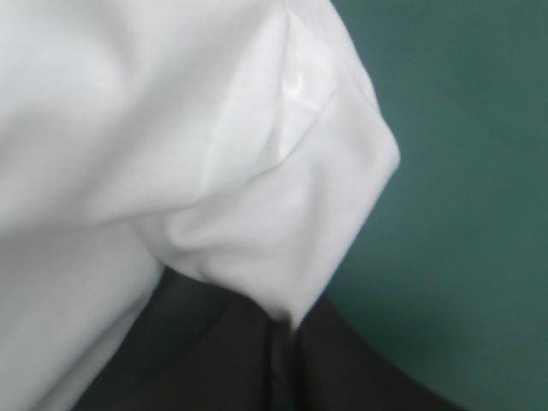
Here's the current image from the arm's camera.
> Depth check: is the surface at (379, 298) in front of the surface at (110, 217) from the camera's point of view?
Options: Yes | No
No
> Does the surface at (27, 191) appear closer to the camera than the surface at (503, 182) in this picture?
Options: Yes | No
Yes
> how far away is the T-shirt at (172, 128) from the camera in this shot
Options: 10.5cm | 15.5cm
10.5cm
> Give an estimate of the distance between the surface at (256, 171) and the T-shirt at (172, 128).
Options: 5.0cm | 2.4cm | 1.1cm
2.4cm
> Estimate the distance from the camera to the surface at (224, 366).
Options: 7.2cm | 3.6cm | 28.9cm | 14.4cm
7.2cm
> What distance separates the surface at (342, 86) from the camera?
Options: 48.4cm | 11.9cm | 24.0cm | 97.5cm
11.9cm
